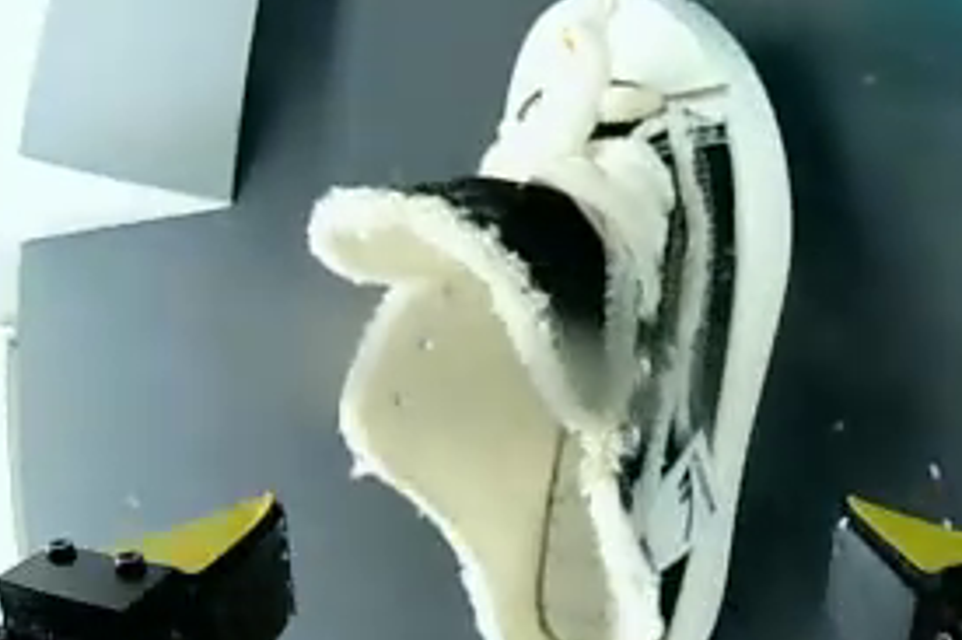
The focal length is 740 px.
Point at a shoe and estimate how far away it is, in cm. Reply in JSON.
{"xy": [568, 344], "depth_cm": 15.6}
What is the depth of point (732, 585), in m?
0.245
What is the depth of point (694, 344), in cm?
21.0
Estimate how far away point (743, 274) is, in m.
0.225
